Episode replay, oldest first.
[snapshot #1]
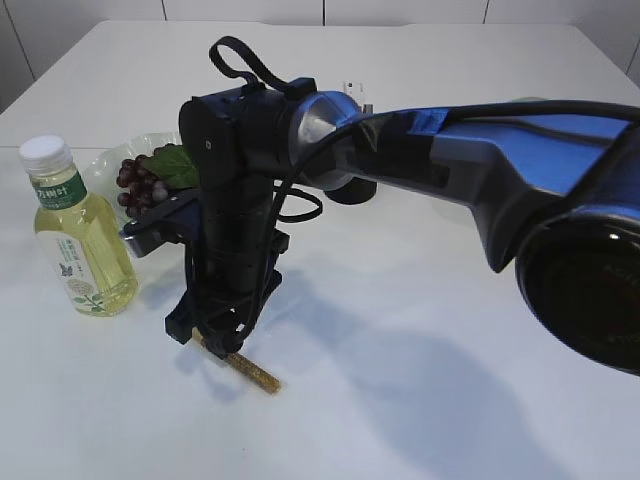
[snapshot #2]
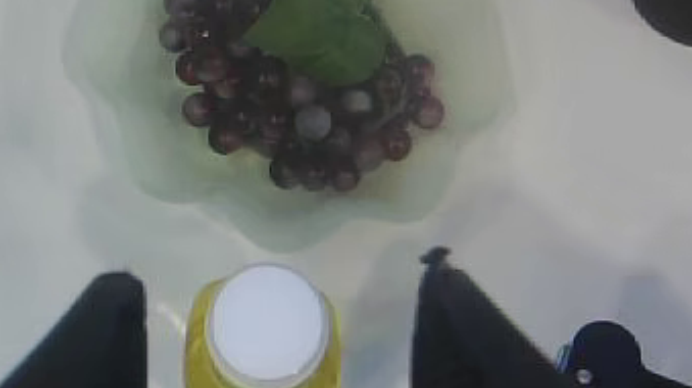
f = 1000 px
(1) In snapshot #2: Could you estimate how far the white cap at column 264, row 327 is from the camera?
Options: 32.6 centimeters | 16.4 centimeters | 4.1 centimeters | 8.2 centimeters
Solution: 32.6 centimeters
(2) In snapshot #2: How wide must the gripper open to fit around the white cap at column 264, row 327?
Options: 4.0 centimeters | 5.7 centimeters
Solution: 4.0 centimeters
